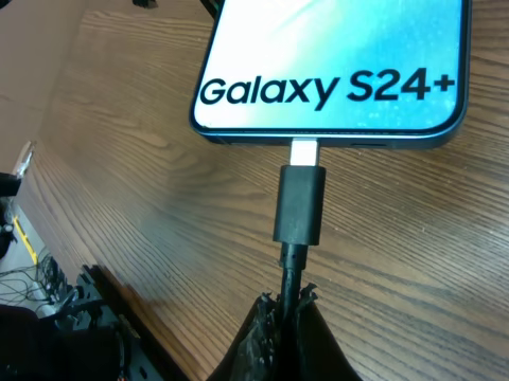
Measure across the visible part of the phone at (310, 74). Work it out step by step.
Physical size ≈ 7.3 cm
Edges: (200, 74), (468, 74)
Size in the image = 468 - 200 = 268 px
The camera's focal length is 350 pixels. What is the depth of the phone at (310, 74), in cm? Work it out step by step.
Distance from the camera = focal length · physical size / size in the image = 350 · 7.3 / 268 = 9.5 cm
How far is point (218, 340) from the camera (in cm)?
33.3
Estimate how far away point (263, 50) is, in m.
0.099
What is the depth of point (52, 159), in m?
0.660
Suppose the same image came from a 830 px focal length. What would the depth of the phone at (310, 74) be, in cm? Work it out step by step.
Distance from the camera = focal length · physical size / size in the image = 830 · 7.3 / 268 = 22.6 cm
